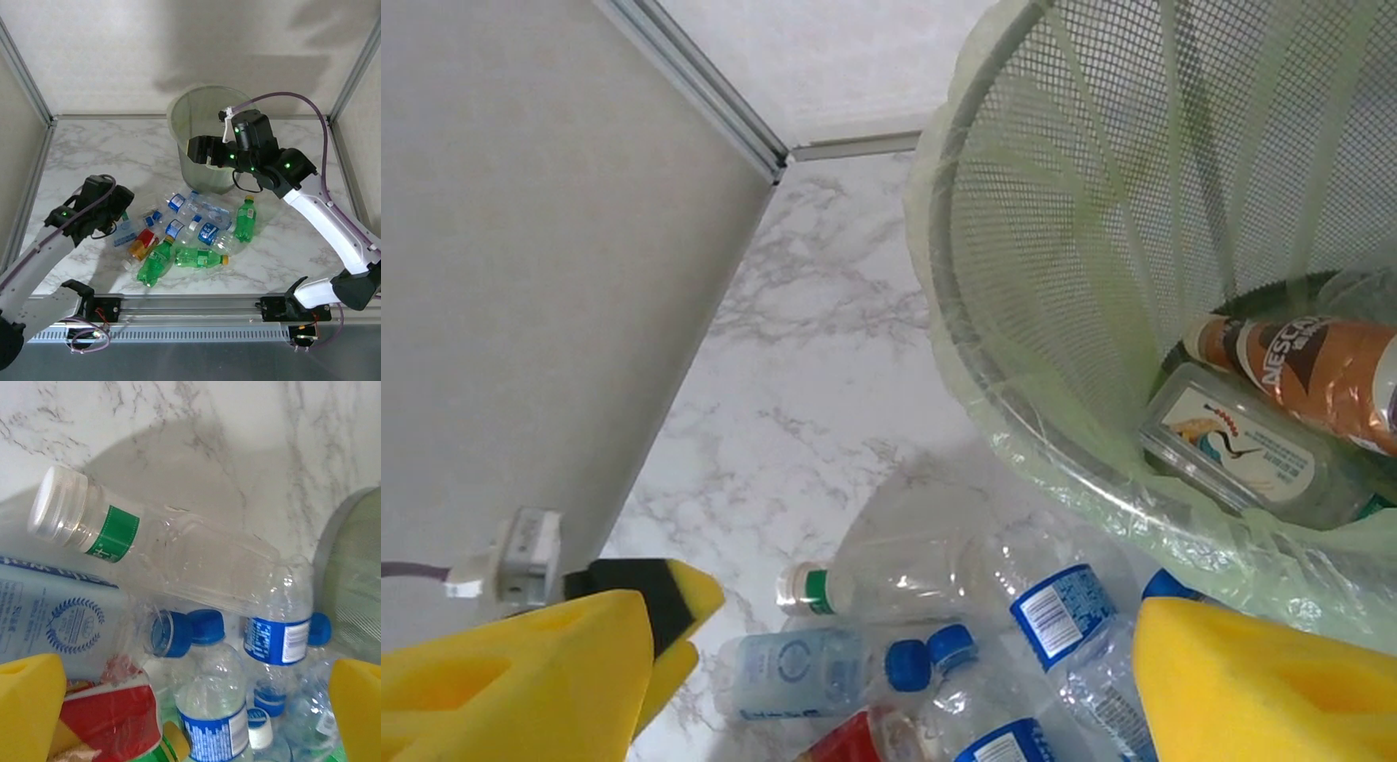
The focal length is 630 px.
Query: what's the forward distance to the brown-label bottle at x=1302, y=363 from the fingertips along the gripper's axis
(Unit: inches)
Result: 8.7 inches.
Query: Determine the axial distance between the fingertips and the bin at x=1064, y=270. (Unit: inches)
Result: 9.0 inches.
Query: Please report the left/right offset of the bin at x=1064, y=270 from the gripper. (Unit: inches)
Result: 3.2 inches to the right.
